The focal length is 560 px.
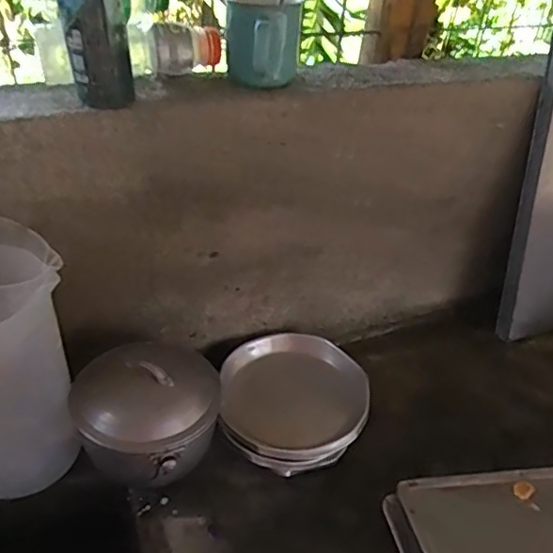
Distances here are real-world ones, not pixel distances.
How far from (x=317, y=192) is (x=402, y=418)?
0.325 meters

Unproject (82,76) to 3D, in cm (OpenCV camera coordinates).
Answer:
(-18.5, -19.0, 53.9)

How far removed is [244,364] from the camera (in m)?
0.776

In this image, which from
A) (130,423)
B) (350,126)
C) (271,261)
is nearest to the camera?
(130,423)

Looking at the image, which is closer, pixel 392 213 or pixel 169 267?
pixel 169 267

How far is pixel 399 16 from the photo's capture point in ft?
2.408

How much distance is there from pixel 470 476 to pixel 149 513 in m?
0.379

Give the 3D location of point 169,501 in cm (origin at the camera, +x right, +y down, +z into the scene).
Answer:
(-12.4, 26.1, 64.4)

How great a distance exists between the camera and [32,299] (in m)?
0.523

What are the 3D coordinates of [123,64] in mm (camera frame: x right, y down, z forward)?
(-148, -206, 549)

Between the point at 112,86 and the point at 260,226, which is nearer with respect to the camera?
the point at 112,86

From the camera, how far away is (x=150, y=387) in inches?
24.25

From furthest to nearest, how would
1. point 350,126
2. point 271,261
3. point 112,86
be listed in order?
point 271,261 > point 350,126 > point 112,86

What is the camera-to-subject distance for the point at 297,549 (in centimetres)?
60.5

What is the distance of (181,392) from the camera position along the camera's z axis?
0.620m

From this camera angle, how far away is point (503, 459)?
713 mm

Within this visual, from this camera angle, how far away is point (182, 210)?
65.4 centimetres

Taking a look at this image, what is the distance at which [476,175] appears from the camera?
783 mm

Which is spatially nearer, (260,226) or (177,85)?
(177,85)

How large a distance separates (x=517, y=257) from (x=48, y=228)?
25.02 inches

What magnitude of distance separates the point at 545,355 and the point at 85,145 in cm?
73.3

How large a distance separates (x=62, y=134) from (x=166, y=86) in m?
0.129

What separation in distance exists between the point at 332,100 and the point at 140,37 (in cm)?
22.1
